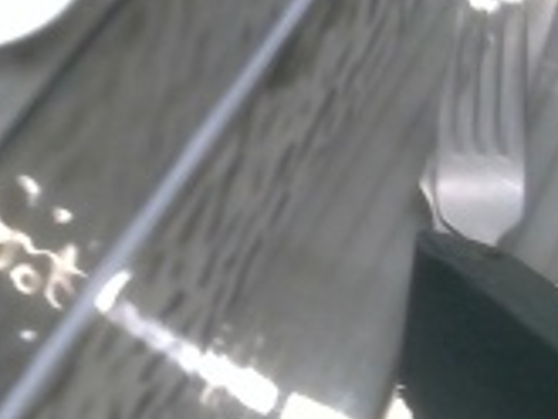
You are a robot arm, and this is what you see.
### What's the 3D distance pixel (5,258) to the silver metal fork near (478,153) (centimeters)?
Around 15 cm

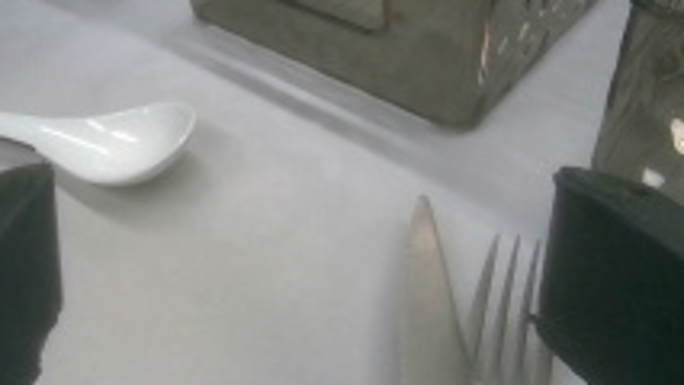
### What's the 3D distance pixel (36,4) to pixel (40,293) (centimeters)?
Around 31 cm

